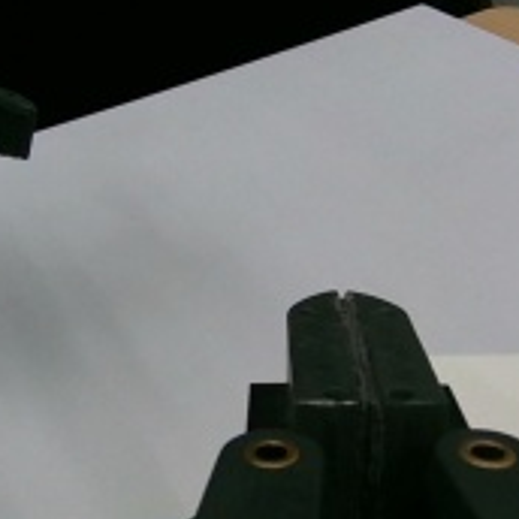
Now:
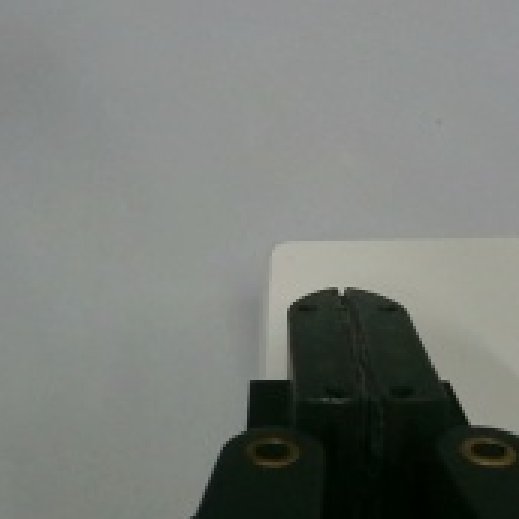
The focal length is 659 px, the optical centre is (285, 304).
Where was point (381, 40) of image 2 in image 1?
[438, 245]
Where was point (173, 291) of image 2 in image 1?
hidden
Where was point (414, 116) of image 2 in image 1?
[463, 290]
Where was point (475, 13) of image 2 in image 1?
[496, 229]
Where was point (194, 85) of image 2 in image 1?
[321, 270]
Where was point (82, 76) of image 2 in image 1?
[247, 262]
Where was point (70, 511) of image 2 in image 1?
hidden
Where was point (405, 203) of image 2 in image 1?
[463, 342]
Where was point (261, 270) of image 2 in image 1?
hidden
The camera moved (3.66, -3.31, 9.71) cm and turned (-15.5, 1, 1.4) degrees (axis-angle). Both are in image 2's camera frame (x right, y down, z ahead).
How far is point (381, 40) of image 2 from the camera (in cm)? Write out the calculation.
Match in image 1: (438, 245)
Lens distortion: small
With the camera's turn undone = (438, 245) rotated by (15.5, -1, -1.4) degrees = (432, 53)
Disparity in x = 432 - 381 = 51 px
Pixels from centre = 432 - 285 = 147 px
Depth = (focal length · move right - pixels from centre · move ahead) / disparity = (659 · 3.66 - 147 · 9.71) / 51 = (2411.94 - 1427.37) / 51 = 984.57 / 51 = 19.3 cm
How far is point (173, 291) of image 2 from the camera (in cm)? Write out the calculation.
Match in image 1: hidden, so can't triangulate
Depth ≈ 15.6 cm
